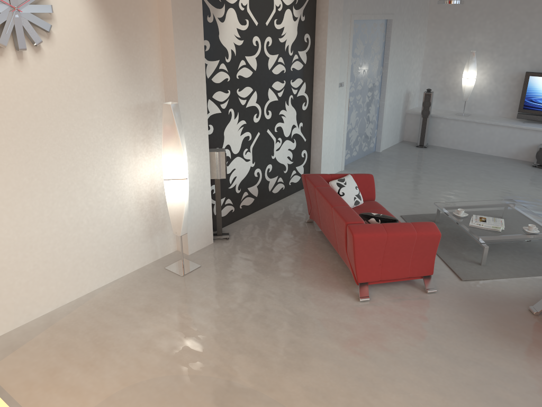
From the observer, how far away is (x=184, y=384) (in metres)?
3.51

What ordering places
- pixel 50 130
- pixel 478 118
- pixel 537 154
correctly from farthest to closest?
1. pixel 478 118
2. pixel 537 154
3. pixel 50 130

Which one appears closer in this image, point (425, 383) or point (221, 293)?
point (425, 383)

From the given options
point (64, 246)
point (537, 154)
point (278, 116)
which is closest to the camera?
point (64, 246)

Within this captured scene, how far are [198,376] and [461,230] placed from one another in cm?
396

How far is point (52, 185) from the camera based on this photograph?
13.4ft

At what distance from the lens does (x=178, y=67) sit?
4.62 m

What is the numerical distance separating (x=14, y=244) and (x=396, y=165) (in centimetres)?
649

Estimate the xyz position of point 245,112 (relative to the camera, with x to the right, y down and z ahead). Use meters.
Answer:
(-0.32, -1.14, 5.87)

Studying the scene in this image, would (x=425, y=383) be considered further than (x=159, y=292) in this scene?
No

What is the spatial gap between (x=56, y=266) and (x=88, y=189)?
0.76m

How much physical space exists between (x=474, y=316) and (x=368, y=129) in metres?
5.26

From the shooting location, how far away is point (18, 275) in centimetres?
403

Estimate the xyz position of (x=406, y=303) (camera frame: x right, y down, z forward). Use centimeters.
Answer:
(130, 96, 450)

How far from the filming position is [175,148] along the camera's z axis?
4514mm

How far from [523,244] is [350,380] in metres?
3.31

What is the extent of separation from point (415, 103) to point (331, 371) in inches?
315

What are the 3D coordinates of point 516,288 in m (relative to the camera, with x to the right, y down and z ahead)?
(2.49, 0.86, 4.76)

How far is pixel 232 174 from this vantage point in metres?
5.95

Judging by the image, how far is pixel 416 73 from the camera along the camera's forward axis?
995 cm

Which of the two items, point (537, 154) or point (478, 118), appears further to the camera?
point (478, 118)

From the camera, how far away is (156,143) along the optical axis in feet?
16.0

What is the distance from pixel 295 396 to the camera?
341 cm
